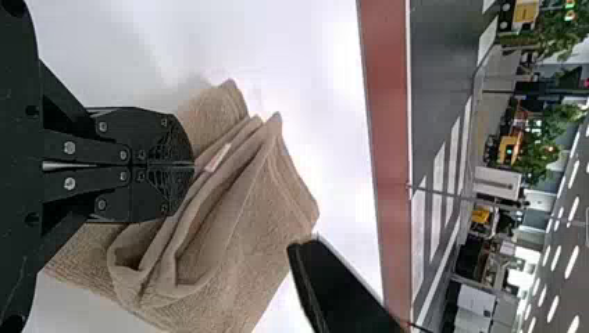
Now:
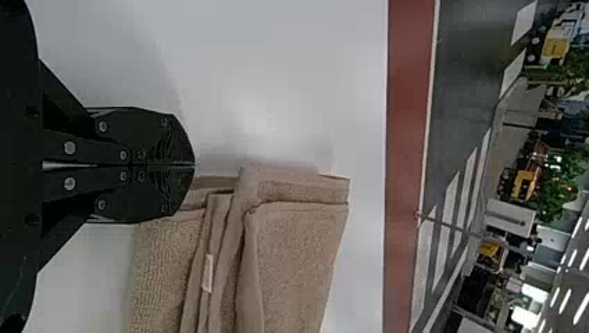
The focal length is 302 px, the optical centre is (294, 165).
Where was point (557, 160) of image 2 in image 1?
[537, 123]
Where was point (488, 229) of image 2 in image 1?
[478, 196]
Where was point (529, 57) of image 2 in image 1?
[502, 24]
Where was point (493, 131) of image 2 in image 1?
[474, 99]
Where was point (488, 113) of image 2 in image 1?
[467, 81]
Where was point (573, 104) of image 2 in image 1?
[547, 68]
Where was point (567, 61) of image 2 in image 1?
[538, 25]
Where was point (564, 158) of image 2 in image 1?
[544, 121]
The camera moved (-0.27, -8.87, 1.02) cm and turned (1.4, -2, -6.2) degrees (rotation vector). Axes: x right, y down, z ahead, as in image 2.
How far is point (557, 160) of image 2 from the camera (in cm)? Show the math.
Match in image 1: (537, 123)
Lens distortion: small
Without the rotation = (537, 123) rotated by (-1.4, 2, 6.2) degrees = (557, 157)
Shift in y = 157 - 160 = -3 px, too small to triangulate
Depth ≈ 824.4 cm
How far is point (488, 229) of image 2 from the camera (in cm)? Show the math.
Match in image 1: (478, 196)
Lens distortion: small
Without the rotation = (478, 196) rotated by (-1.4, 2, 6.2) degrees = (488, 225)
Shift in y = 225 - 229 = -4 px, too small to triangulate
Depth ≈ 686.6 cm
